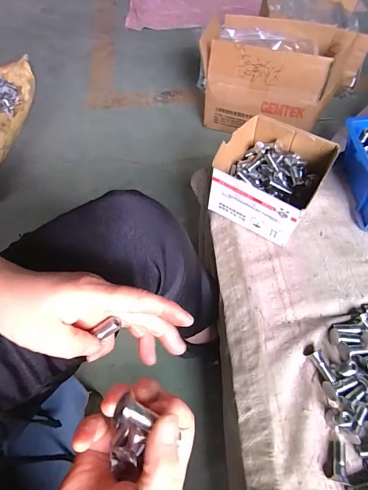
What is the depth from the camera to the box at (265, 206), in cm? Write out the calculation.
Edge pixels: (290, 125), (240, 225)
Physical size across the line of sight ≈ 16.5 cm
Apparent size = √((290 - 240)² + (225 - 125)²) = 112 px
Focal length ≈ 310 px
Depth = focal length · physical size / apparent size = 310 · 16.5 / 112 = 45.7 cm
